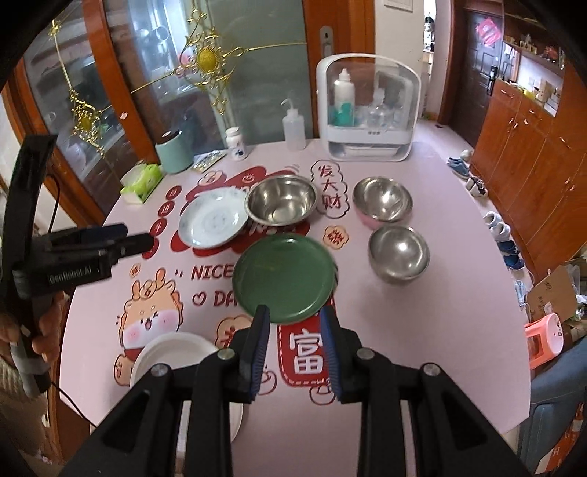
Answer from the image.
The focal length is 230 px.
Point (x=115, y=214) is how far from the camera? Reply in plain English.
Roughly 57.9 cm from the viewpoint.

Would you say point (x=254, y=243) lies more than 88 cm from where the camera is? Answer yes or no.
no

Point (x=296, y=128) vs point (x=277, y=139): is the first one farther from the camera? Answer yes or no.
no

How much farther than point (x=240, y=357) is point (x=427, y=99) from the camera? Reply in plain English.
Approximately 205.6 cm.

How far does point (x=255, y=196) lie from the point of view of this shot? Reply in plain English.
Estimated at 46.7 cm.

